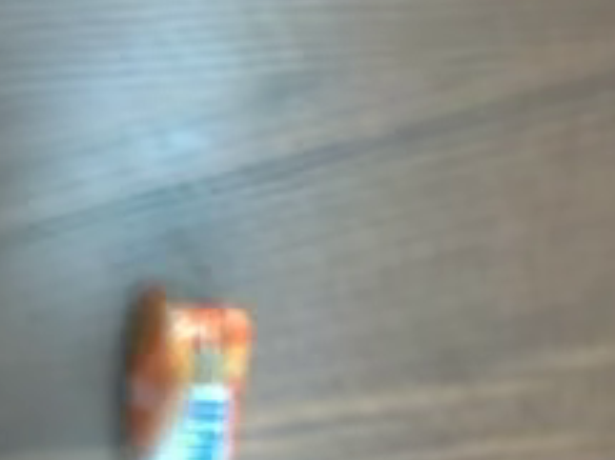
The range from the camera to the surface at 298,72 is 35.1 centimetres.
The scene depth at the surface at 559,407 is 39.1 centimetres.
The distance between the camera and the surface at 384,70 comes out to 36.2 centimetres.
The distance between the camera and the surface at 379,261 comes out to 36.4 centimetres.
